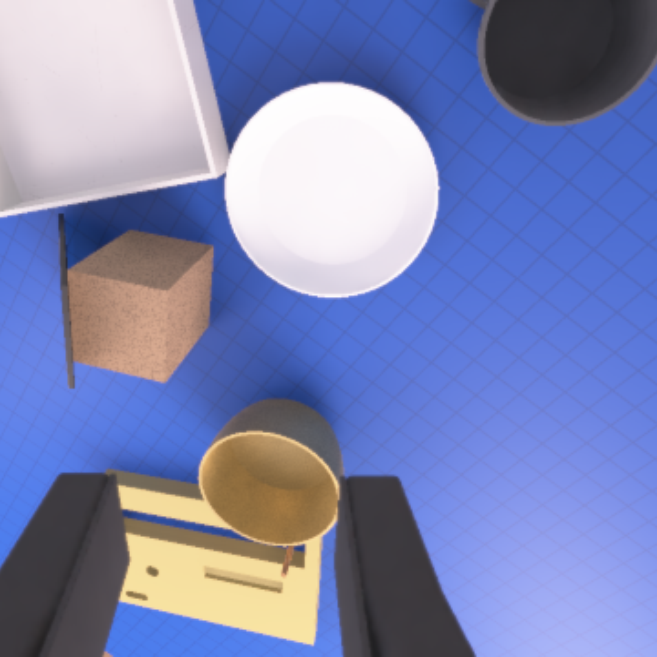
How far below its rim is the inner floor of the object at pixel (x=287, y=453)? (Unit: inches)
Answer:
2
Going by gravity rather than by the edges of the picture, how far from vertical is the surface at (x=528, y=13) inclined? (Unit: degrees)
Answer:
90
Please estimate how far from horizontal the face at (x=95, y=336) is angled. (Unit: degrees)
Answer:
0
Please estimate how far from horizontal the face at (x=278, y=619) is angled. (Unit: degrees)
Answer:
0
